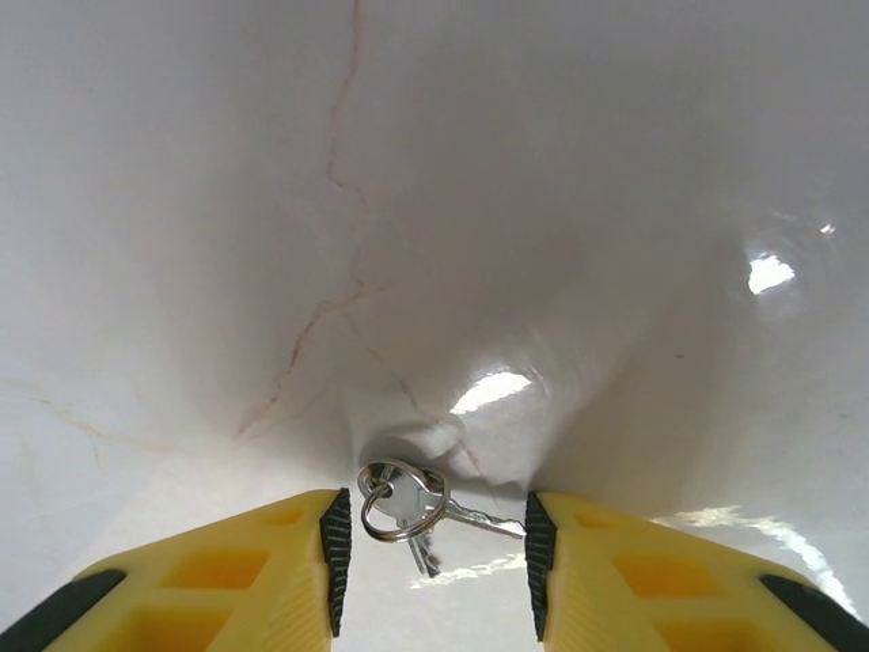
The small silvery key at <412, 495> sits 0.6 centimeters from the gripper's fingertips.
